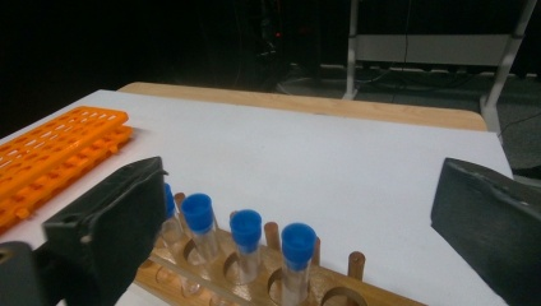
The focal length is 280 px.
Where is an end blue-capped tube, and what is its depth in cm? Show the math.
Pixel: (195, 207)
Edges: (195, 194), (200, 233)
Size in pixels = sqrt((200 - 195)^2 + (233 - 194)^2) = 39 px
Actual size ≈ 2.2 cm
Distance = focal length * actual size / size in pixels = 280 * 2.2 / 39 = 15.8 cm
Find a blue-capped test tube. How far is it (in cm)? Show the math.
Pixel: (297, 232)
Edges: (281, 264), (308, 264)
Size in pixels = 308 - 281 = 27 px
Actual size ≈ 1.4 cm
Distance = focal length * actual size / size in pixels = 280 * 1.4 / 27 = 14.5 cm
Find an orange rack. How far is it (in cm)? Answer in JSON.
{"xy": [56, 151], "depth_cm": 37.5}
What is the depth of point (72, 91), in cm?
119.6
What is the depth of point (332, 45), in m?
2.13
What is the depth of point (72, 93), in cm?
119.7
